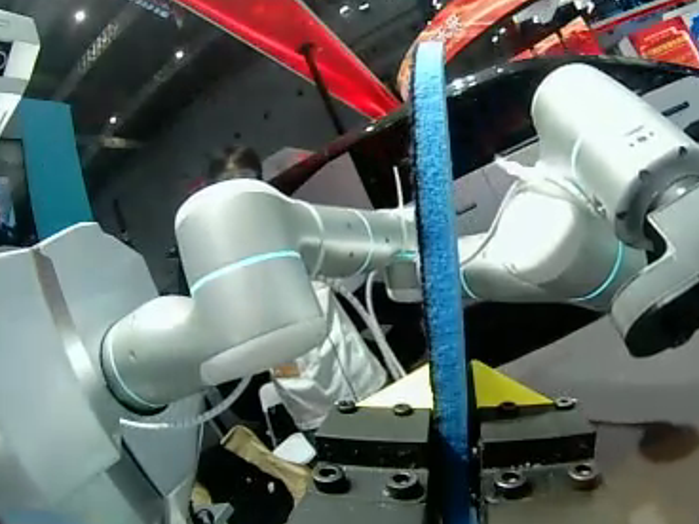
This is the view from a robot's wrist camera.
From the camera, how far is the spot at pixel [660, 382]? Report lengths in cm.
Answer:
50.3 cm.
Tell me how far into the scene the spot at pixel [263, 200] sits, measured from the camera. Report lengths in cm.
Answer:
39.1 cm.
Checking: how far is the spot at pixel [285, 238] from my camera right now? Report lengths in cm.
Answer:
39.7 cm.
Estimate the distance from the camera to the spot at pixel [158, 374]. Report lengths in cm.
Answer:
39.6 cm.
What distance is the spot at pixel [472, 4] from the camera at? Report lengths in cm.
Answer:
549.2 cm.
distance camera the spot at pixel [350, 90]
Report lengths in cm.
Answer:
667.4 cm.
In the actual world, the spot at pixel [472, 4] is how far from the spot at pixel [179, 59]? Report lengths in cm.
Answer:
505.5 cm.
